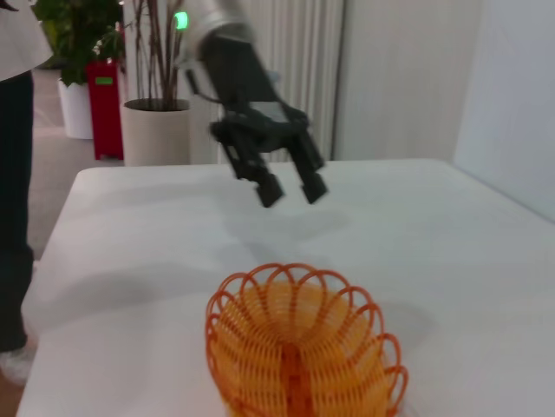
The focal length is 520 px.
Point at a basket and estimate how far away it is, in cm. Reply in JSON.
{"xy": [303, 347], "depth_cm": 39.6}
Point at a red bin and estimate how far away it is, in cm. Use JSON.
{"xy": [104, 109], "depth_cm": 280.5}
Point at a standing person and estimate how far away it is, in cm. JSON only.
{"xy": [13, 174], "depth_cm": 118.2}
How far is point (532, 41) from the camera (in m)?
0.698
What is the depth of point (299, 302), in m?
0.429
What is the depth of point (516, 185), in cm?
72.6
